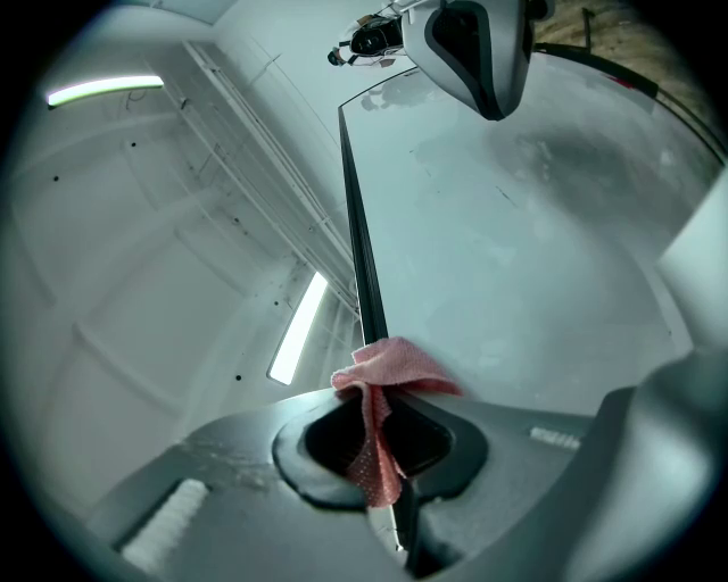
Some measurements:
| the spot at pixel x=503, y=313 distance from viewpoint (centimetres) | 11 |
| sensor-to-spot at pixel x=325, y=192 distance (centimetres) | 230 |
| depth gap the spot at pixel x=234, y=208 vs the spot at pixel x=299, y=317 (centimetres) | 44 |
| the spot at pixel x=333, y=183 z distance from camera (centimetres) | 221 |
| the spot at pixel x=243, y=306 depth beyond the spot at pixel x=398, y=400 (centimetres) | 164 |
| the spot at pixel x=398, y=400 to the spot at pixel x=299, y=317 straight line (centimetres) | 145 |
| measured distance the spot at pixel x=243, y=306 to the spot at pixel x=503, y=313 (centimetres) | 221 |
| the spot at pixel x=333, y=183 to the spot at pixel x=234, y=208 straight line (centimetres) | 143 |
